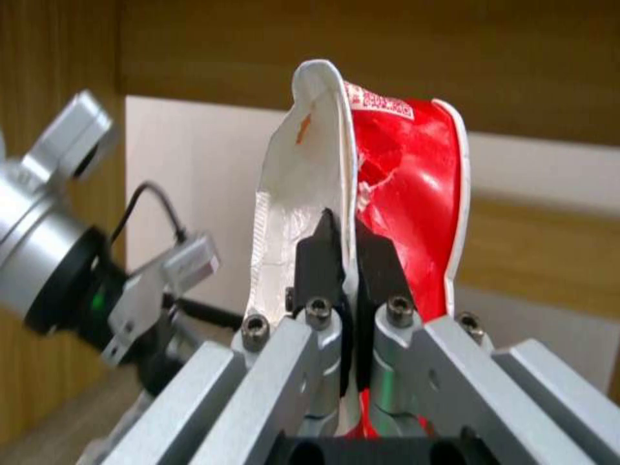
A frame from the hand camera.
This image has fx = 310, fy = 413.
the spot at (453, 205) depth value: 14.5 centimeters.
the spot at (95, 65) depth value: 68.4 centimeters.
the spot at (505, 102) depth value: 54.3 centimeters.
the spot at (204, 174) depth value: 102.4 centimeters.
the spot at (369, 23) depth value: 58.1 centimeters.
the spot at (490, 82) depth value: 54.4 centimeters.
